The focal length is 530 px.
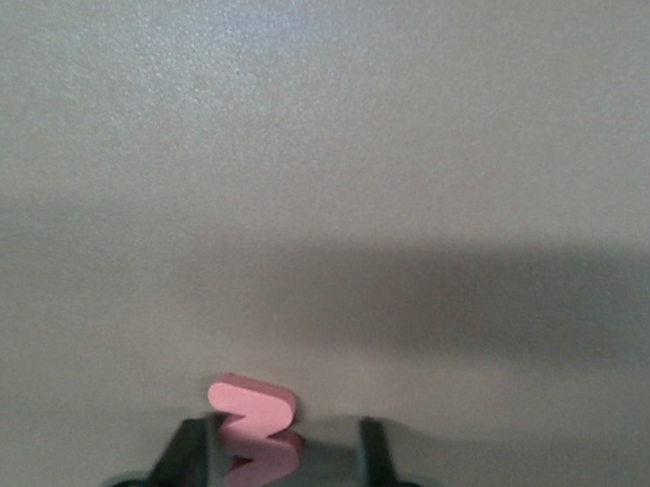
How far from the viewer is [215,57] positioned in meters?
0.148

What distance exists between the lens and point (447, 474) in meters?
0.157

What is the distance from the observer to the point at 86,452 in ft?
0.548

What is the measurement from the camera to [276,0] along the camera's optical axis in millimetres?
144

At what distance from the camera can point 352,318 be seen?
153mm

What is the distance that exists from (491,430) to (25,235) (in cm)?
15.3

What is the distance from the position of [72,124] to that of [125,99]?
18 mm

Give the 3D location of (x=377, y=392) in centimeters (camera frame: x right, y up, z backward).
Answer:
(1.6, -4.5, -15.5)

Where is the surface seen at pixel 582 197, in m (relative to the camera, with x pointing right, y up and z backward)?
(0.070, 0.012, -0.143)

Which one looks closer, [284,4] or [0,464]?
[284,4]

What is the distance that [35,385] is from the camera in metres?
0.166

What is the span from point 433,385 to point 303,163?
7.5 centimetres

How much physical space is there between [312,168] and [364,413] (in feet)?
0.243

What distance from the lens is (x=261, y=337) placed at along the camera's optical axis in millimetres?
157

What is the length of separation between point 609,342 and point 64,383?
0.165 meters

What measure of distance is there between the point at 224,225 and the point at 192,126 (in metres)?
0.030

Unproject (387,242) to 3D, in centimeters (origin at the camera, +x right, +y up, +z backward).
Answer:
(1.8, 0.0, -14.9)

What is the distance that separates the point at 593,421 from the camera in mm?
150

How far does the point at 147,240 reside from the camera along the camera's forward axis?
156 mm

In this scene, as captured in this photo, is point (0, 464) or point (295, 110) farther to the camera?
point (0, 464)
